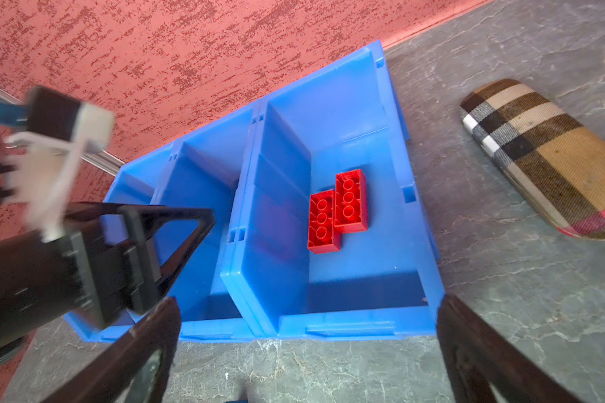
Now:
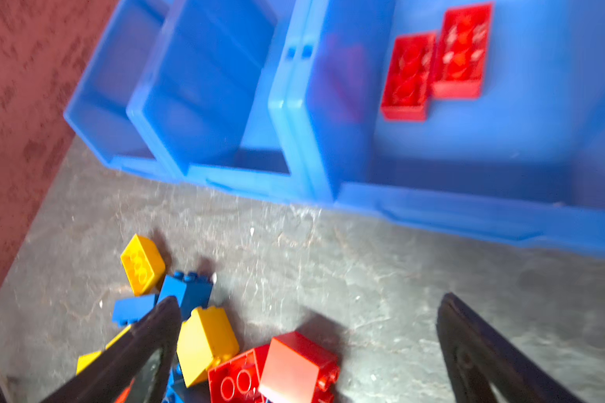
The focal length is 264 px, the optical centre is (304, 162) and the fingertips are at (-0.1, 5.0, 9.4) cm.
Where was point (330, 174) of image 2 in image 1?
[270, 314]
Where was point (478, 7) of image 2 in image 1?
[353, 171]
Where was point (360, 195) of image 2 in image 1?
[293, 325]
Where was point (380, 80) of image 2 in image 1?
[305, 227]
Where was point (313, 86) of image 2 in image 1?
[248, 258]
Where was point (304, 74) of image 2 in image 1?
[241, 251]
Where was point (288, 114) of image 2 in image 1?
[233, 280]
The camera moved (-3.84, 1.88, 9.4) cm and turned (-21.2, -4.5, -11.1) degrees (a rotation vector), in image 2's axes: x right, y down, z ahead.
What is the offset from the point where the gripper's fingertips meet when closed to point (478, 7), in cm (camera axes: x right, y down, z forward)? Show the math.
Same point in image 1: (353, 171)
Lens distortion: small
Corrected for the turn = (353, 171) rotated by (21.2, 4.5, 11.1) degrees = (385, 82)
Disparity in x = 385 - 478 = -93 px
Pixels from centre = 385 - 304 = 81 px
Depth = (focal length * move right - pixels from centre * move ahead) / disparity = (264 * (-3.84) - 81 * 9.4) / (-93) = (-1013.76 - 761.4) / (-93) = -1775.16 / (-93) = 19.1 cm
Right of the camera: about 12.7 cm
Down from the camera: about -10.6 cm
Offset = (right, down, depth) - fingertips = (12.7, -10.6, 19.1) - (-0.1, 5.0, 9.4) = (12.8, -15.6, 9.7) cm
Between the fingers? no
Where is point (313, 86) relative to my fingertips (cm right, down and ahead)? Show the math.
Same point in image 1: (248, 258)
Lens distortion: small, but non-square pixels can throw off triangulation
Depth: about 13.9 cm
Right of the camera: about 0.4 cm
Down from the camera: about -3.8 cm
Offset = (right, down, depth) - fingertips = (0.4, -3.8, 13.9) - (-0.1, 5.0, 9.4) = (0.5, -8.8, 4.5) cm
Between the fingers? no
